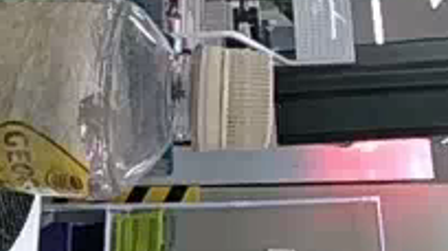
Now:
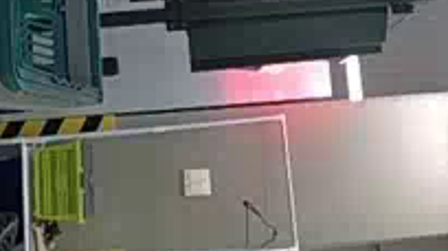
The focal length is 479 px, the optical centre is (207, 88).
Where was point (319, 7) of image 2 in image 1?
[417, 81]
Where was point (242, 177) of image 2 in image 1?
out of view
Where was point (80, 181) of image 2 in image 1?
out of view
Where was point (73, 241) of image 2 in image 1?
out of view
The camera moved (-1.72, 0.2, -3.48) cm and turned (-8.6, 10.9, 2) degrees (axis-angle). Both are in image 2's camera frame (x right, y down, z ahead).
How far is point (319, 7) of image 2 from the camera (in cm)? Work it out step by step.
Match in image 1: (417, 81)
Lens distortion: small
Without the rotation = (417, 81) rotated by (8.6, -10.9, -2) degrees = (316, 5)
Shift in x = 316 - 319 = -3 px, too small to triangulate
Estimated depth ≈ 162.3 cm
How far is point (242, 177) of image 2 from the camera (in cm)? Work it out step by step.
Match in image 1: out of view, so can't triangulate
Estimated depth ≈ 229.9 cm
